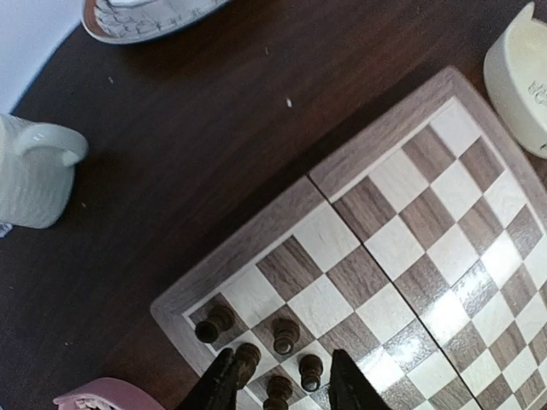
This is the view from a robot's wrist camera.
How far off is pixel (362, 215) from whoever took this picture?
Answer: 17cm
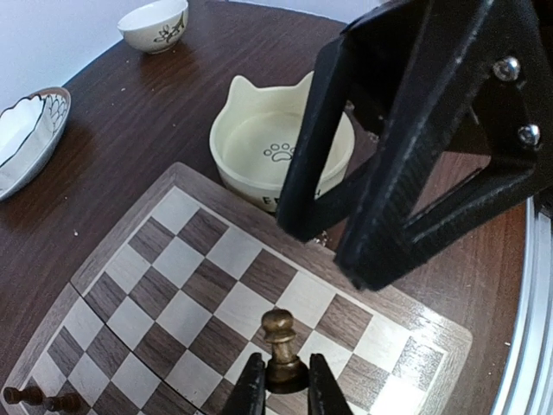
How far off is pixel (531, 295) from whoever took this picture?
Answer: 21cm
